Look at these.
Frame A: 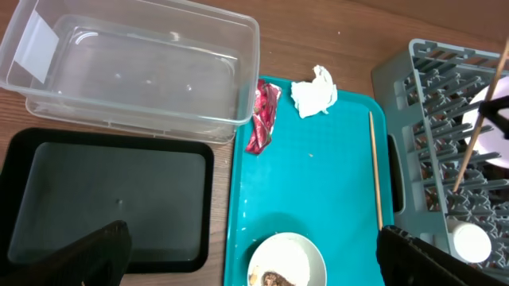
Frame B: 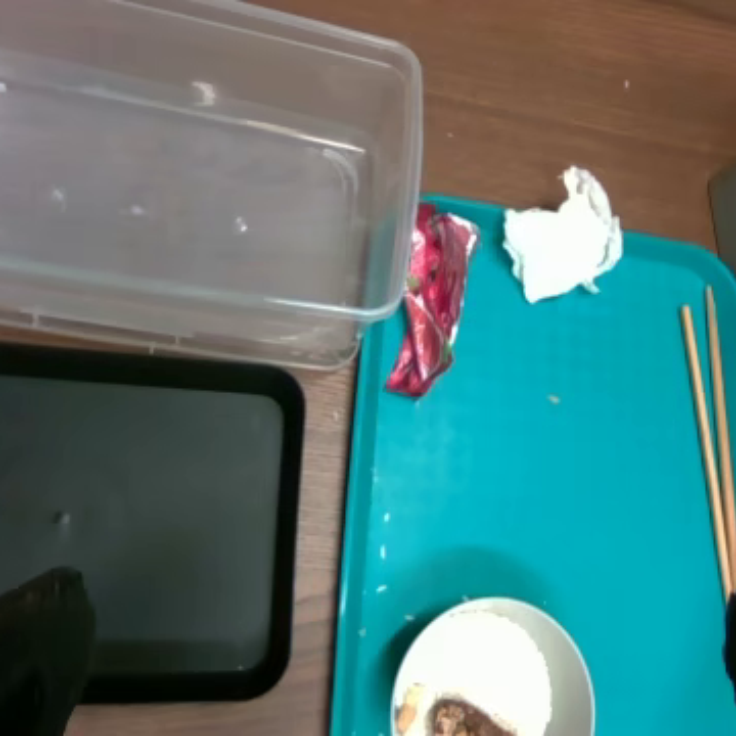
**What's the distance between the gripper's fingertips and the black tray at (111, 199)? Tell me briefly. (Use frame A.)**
Around 0.359 m, I'd say.

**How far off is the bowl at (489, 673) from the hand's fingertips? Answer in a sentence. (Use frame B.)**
It measures 0.348 m.

